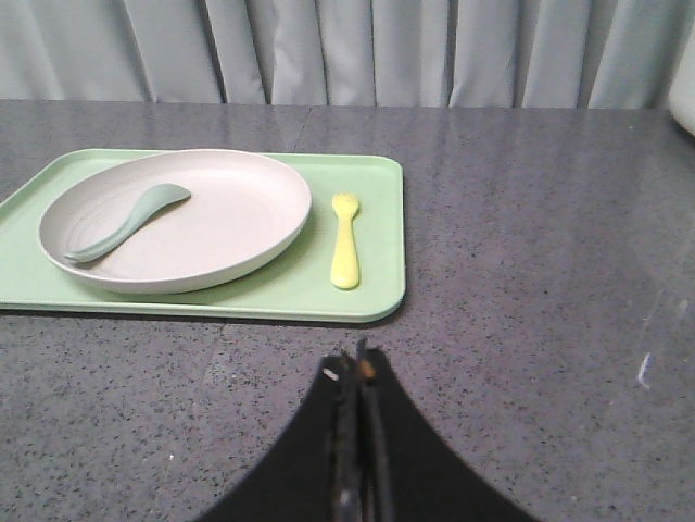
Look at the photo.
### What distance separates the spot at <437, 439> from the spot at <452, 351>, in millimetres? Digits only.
287

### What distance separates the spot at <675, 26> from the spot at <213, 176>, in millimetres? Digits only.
600

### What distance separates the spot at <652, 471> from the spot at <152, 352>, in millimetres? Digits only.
305

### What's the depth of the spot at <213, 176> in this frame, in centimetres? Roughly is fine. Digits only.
55

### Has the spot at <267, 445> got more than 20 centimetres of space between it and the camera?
Yes.

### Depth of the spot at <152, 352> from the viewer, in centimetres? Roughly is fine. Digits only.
36

